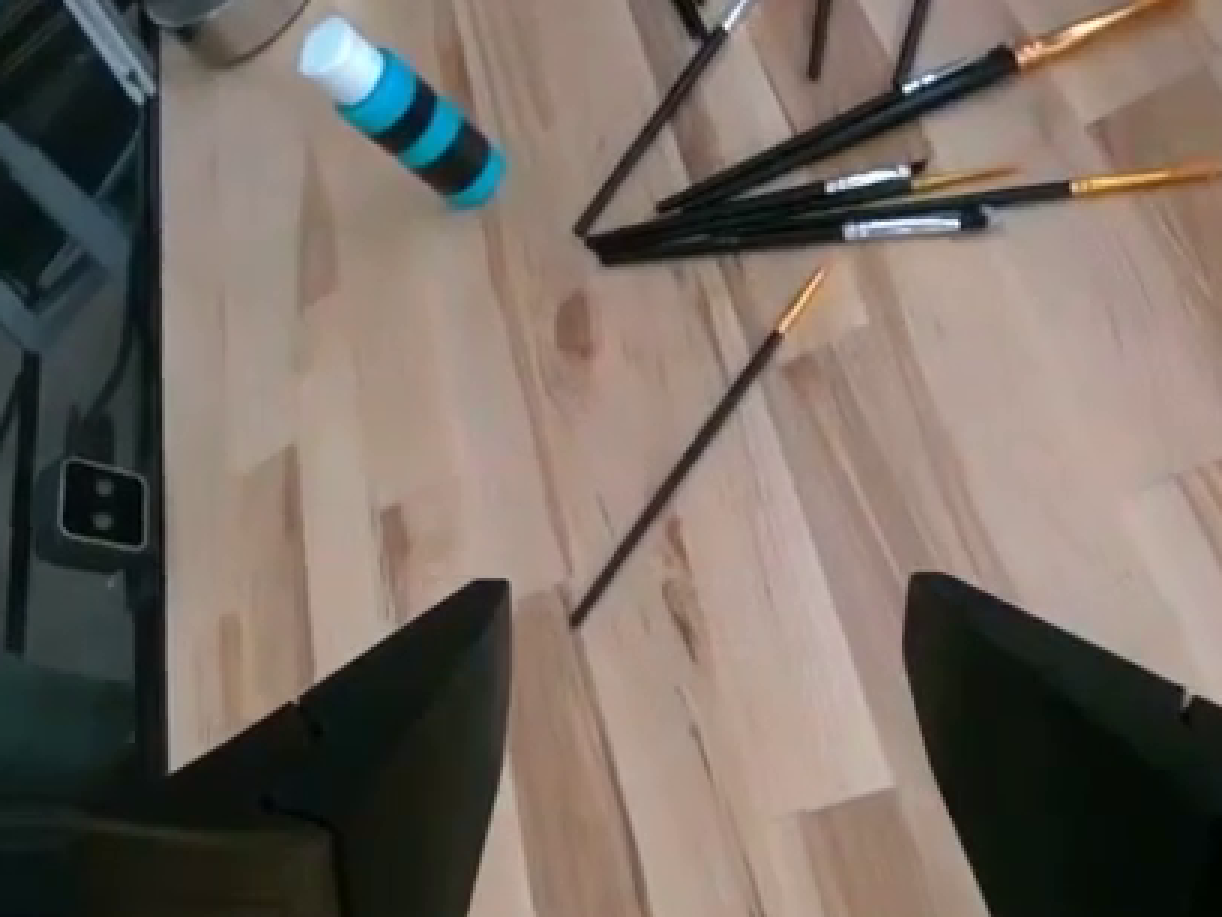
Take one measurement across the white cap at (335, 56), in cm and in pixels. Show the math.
Physical size ≈ 3.2 cm
Endpoints: (310, 33), (372, 89)
Size in pixels = √((372 - 310)² + (89 - 33)²) = 84 px
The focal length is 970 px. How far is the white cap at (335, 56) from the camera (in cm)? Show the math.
Distance = focal length · physical size / size in pixels = 970 · 3.2 / 84 = 37.0 cm
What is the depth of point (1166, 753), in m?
0.065
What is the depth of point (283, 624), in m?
0.429
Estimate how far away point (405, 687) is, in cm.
7.6
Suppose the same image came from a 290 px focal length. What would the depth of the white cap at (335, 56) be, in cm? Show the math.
Distance = focal length · physical size / size in pixels = 290 · 3.2 / 84 = 11.0 cm
